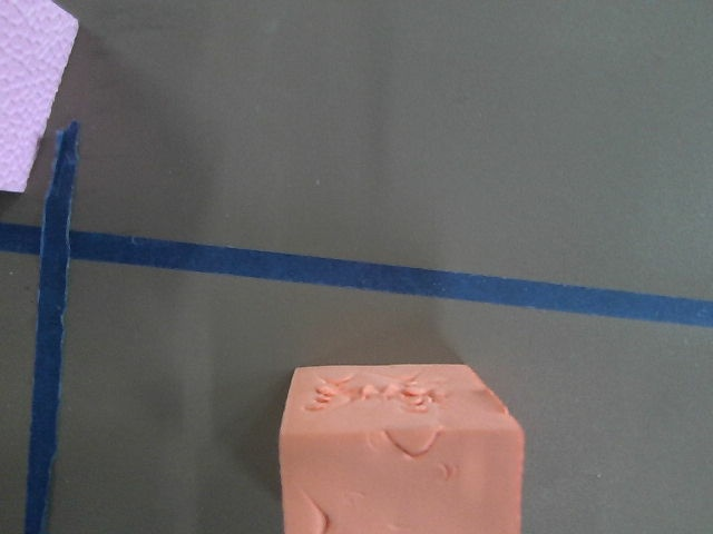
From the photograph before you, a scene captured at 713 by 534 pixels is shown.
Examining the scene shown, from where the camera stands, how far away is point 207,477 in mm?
187

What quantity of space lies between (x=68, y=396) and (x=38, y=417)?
0.01 meters

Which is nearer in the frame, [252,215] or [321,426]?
[321,426]

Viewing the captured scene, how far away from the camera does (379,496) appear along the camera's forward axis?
0.422 ft

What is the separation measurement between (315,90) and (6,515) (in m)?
0.19

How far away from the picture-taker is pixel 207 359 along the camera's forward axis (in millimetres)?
183

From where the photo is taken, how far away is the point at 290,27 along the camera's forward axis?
0.574 feet

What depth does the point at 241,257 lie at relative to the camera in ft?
0.59

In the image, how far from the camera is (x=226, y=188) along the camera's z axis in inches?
7.03

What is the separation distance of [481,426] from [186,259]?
112mm

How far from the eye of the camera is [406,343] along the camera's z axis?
0.19 m

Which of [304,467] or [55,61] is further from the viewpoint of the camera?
[55,61]

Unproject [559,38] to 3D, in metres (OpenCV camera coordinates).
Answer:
(0.070, -0.081, 0.180)

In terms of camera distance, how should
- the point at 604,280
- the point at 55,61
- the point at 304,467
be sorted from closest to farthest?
the point at 304,467, the point at 55,61, the point at 604,280

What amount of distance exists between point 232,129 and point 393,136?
5.5cm

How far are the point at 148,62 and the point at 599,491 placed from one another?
22.4cm

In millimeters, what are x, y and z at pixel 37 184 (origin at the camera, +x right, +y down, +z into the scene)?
(-108, -29, 175)

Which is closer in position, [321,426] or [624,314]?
[321,426]

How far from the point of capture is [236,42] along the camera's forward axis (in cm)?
17.5

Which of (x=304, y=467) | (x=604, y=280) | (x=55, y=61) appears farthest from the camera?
(x=604, y=280)

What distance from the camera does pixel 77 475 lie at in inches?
7.27

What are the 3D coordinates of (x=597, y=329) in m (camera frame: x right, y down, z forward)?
(0.088, 0.022, 0.190)

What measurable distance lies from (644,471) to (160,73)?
227 millimetres
